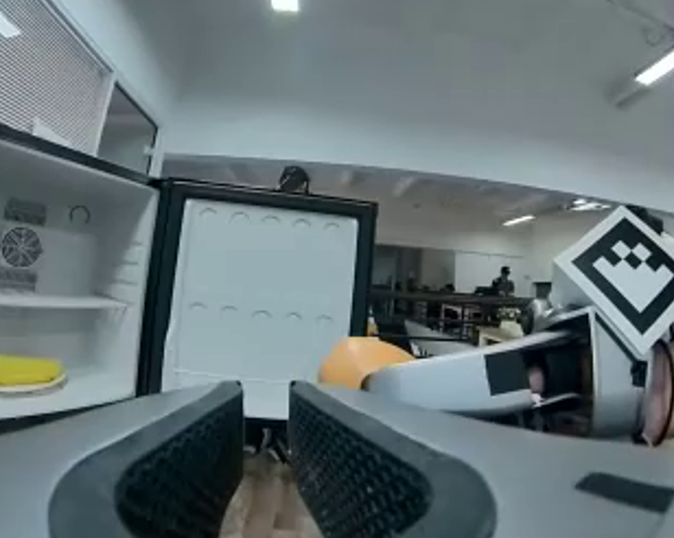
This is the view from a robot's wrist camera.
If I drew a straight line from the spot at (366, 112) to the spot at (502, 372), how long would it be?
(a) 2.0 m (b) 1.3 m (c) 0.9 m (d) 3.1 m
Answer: d
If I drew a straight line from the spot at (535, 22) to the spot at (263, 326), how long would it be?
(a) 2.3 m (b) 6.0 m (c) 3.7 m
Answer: c
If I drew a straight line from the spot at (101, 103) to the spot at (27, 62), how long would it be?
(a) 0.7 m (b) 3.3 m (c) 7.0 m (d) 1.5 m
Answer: a
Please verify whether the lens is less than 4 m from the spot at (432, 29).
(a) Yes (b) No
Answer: a
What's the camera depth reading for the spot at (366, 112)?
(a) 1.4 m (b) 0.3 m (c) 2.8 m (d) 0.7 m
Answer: c
